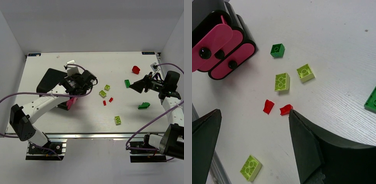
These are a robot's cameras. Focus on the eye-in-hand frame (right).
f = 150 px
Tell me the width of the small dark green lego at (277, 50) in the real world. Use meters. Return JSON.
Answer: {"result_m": 0.040}
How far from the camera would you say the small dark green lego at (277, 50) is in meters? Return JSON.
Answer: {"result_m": 0.437}
